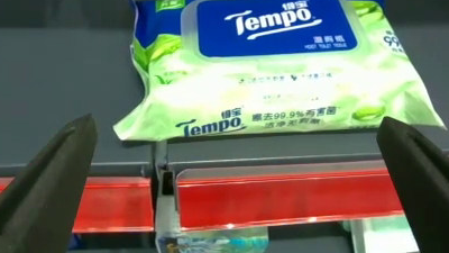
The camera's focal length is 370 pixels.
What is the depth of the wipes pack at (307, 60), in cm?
23.0
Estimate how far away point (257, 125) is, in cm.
23.1
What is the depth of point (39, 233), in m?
0.08
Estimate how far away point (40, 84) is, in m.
0.27
